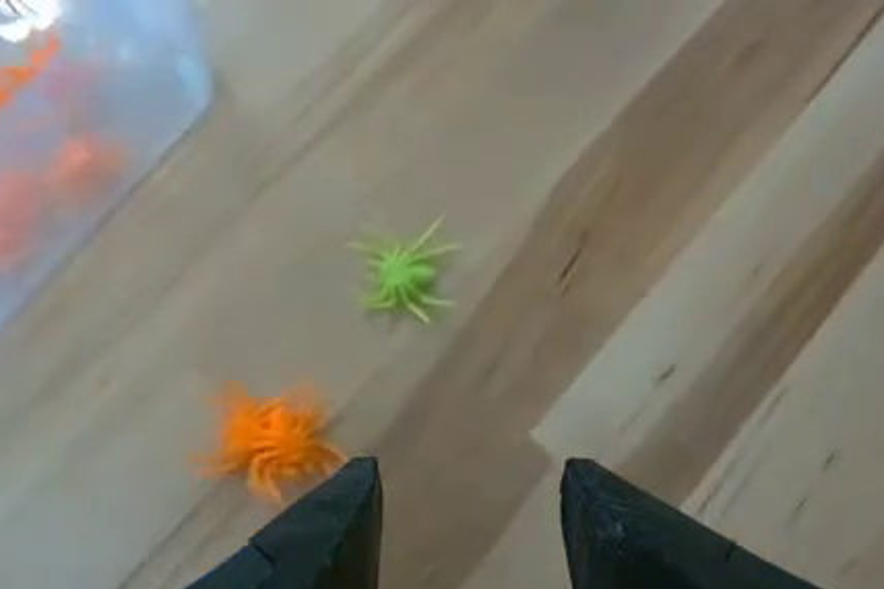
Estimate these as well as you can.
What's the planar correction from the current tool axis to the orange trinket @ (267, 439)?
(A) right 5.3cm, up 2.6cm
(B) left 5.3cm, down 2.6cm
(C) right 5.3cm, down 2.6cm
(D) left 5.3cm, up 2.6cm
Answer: (B) left 5.3cm, down 2.6cm
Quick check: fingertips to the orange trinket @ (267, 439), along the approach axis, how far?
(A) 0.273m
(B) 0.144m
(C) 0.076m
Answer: (C) 0.076m
